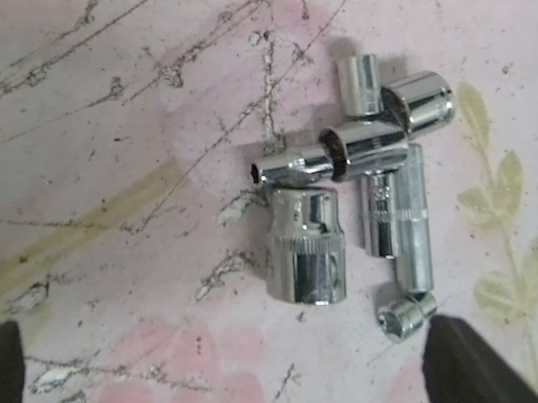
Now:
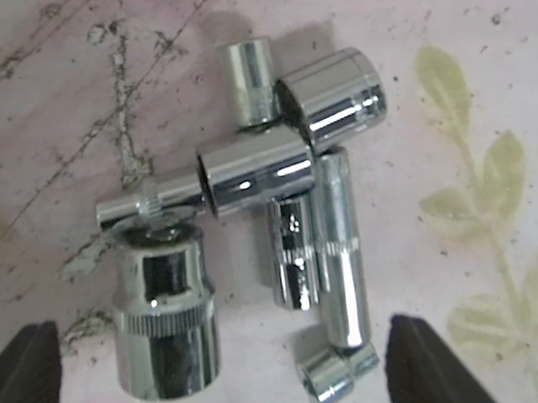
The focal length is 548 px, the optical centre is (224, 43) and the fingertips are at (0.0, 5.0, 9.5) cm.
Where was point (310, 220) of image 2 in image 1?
[396, 191]
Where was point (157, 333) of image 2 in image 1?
[301, 251]
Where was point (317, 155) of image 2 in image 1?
[407, 140]
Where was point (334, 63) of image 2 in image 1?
[418, 79]
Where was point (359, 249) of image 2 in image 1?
[426, 219]
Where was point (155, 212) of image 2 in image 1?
[299, 166]
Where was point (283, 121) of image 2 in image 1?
[382, 117]
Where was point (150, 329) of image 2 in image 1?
[296, 248]
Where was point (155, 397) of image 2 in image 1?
[294, 305]
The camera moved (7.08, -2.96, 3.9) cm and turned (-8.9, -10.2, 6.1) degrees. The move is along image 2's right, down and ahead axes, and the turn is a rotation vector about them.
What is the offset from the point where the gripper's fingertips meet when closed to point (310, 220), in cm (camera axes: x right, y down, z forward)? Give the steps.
Same point in image 1: (396, 191)
Lens distortion: small
Corrected for the turn = (396, 191) rotated by (8.9, 10.2, -6.1) degrees = (515, 85)
Parallax in x = 515 - 310 = 205 px
Pixels from centre = 515 - 224 = 291 px
Depth = (focal length * move right - pixels from centre * move ahead) / parallax = (548 * 7.08 - 291 * 3.9) / 205 = (3879.84 - 1134.9) / 205 = 2744.94 / 205 = 13.4 cm
Right of the camera: about 2.1 cm
Down from the camera: about 4.0 cm
From the fingertips = (right, down, depth) - fingertips = (2.1, 4.0, 13.4) - (0.0, 5.0, 9.5) = (2.1, -1.0, 3.9) cm
Between the fingers? no
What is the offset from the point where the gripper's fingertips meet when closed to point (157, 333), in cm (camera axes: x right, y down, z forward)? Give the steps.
Same point in image 1: (301, 251)
Lens distortion: small
Corrected for the turn = (301, 251) rotated by (8.9, 10.2, -6.1) degrees = (416, 151)
Parallax in x = 416 - 157 = 259 px
Pixels from centre = 416 - 224 = 192 px
Depth = (focal length * move right - pixels from centre * move ahead) / parallax = (548 * 7.08 - 192 * 3.9) / 259 = (3879.84 - 748.8) / 259 = 3131.04 / 259 = 12.1 cm
Right of the camera: about -1.5 cm
Down from the camera: about 6.0 cm
From the fingertips = (right, down, depth) - fingertips = (-1.5, 6.0, 12.1) - (0.0, 5.0, 9.5) = (-1.5, 1.0, 2.6) cm
Between the fingers? no
